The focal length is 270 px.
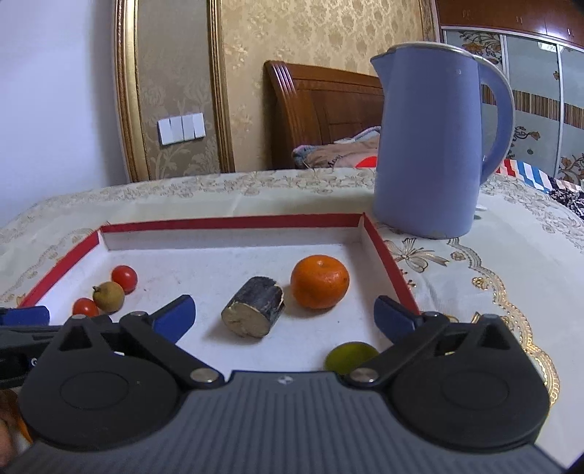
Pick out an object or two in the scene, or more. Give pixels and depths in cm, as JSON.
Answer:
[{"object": "brown-green round fruit", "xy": [108, 297], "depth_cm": 19.2}, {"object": "red-rimmed white tray", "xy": [387, 255], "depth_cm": 21.1}, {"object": "dark sugarcane stub", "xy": [253, 312], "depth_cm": 16.5}, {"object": "orange", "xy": [319, 282], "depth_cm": 19.0}, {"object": "blue kettle", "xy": [434, 146], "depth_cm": 26.2}, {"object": "green round fruit", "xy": [350, 357], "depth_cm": 13.0}]

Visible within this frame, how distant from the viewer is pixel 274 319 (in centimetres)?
18.2

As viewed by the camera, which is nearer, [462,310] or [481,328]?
[481,328]

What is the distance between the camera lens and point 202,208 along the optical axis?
1.336 feet

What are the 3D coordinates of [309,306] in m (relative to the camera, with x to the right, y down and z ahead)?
(0.018, 0.056, 0.194)

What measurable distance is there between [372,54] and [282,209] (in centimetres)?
175.0

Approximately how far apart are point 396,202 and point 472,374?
288 millimetres

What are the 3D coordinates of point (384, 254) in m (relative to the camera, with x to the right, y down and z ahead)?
(0.083, 0.020, 0.217)

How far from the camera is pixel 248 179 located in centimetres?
52.9

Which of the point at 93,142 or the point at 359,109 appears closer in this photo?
the point at 93,142

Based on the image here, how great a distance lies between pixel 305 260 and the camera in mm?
207

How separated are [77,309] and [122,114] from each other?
0.791m

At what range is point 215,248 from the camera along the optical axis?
29.1 cm

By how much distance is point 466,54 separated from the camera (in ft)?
0.688

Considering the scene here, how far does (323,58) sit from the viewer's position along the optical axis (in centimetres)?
127.1

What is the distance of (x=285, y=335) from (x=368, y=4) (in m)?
2.127

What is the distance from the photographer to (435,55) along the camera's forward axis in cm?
21.8

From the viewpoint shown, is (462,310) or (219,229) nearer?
(462,310)
